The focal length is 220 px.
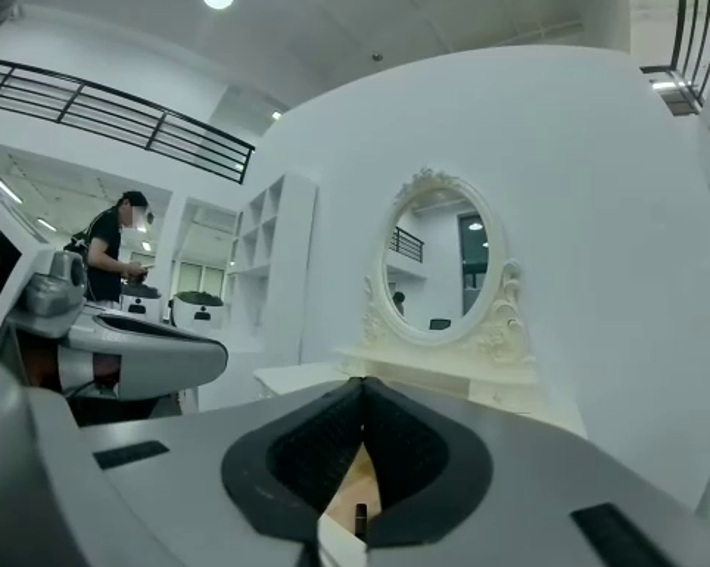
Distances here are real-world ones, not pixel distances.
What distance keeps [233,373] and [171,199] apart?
285.0 cm

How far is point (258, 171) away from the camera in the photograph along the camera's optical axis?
2.643 meters

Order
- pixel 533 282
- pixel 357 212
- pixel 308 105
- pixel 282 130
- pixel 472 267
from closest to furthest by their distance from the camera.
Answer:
1. pixel 533 282
2. pixel 472 267
3. pixel 357 212
4. pixel 308 105
5. pixel 282 130

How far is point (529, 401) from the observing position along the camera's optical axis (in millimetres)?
426

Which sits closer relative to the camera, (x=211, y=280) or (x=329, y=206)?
(x=329, y=206)

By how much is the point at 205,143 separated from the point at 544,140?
13.792 ft

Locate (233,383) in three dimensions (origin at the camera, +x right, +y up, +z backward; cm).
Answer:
(-62.4, -51.8, -102.5)

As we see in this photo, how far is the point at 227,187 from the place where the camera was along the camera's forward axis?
2.993 m

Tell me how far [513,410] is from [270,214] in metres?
1.571

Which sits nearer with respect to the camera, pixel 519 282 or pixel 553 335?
pixel 553 335

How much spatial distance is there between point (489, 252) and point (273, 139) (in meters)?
3.064

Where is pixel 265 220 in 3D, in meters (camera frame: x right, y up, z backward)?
(-0.601, 0.421, -1.409)

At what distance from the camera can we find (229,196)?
3015 millimetres

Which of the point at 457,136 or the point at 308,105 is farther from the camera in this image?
the point at 308,105

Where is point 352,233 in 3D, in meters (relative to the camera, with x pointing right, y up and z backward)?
(-0.012, 0.263, -1.148)

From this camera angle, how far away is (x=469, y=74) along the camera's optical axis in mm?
750

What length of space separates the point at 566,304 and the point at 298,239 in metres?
1.347

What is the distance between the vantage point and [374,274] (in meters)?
0.973

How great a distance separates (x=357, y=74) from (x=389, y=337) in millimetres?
5422

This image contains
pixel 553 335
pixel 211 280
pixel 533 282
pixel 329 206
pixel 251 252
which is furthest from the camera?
pixel 211 280

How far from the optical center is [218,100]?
3.082m

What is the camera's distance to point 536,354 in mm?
524

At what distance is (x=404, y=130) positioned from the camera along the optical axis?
3.247 ft
